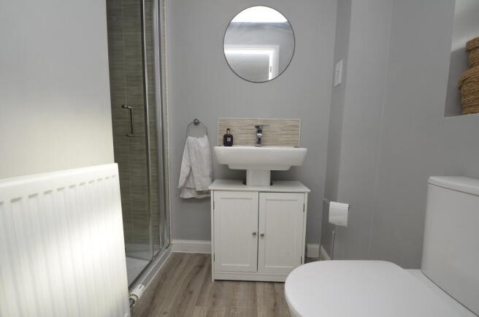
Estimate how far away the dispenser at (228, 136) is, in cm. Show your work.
Opposite edges: (228, 128), (228, 146)
Actual span ≈ 12.9 cm
Apparent span = 146 - 128 = 18 px
Focal length ≈ 200 px
Distance from the camera = focal length · actual span / apparent span = 200 · 12.9 / 18 = 143.3 cm
